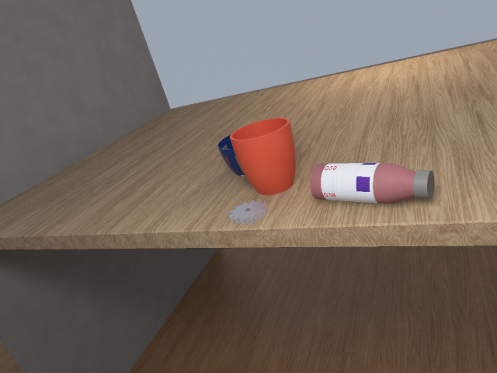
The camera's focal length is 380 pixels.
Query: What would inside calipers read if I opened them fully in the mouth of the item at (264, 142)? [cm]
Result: 7.7 cm
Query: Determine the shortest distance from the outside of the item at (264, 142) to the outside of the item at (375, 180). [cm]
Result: 4.8 cm
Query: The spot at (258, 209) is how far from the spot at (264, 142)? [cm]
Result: 8.5 cm
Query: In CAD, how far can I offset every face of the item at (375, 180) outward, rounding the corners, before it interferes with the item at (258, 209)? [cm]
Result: 6.1 cm
